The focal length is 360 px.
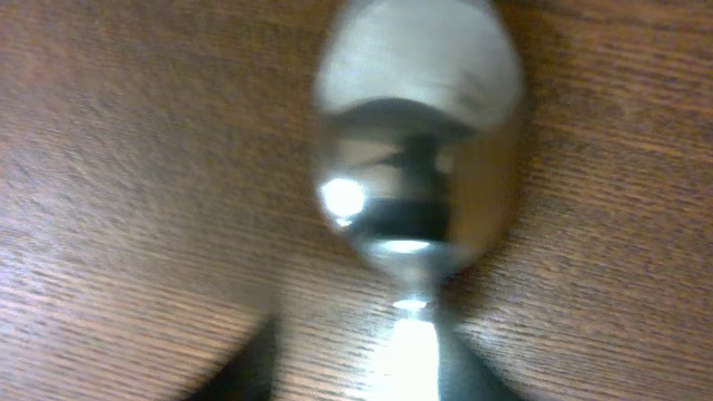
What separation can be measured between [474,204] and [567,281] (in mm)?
43

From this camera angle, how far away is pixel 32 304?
112mm

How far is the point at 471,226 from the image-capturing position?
0.077m

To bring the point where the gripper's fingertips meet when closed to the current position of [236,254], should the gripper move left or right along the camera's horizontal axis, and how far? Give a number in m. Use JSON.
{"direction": "left", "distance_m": 0.033}

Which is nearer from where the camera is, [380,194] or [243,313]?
[380,194]

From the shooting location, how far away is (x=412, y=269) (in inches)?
3.14

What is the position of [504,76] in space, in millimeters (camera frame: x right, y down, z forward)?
(31, -25, 74)

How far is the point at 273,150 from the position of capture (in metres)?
0.095

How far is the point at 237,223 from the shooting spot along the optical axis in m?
0.100

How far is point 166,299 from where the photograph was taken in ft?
0.353

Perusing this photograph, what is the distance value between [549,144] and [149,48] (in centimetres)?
10.2

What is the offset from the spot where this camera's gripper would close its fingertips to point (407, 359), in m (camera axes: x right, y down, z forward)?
(0.016, 0.012, 0.011)

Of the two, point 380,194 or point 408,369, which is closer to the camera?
point 380,194

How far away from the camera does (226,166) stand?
0.316 feet

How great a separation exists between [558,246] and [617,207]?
0.017 m

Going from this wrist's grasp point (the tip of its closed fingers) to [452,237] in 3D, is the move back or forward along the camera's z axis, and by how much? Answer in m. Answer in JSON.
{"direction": "back", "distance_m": 0.019}

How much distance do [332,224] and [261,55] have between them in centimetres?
4.6

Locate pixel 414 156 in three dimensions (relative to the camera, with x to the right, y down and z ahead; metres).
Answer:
(0.012, -0.008, 0.071)

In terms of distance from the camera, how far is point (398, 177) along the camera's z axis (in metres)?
0.072

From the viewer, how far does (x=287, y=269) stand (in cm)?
10.2

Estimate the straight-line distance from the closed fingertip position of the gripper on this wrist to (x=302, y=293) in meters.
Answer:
0.019

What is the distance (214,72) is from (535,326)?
4.32 inches

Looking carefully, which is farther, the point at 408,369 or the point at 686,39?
the point at 408,369

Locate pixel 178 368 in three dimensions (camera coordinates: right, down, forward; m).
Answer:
(-0.055, 0.053, 0.113)

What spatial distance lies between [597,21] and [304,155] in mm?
75
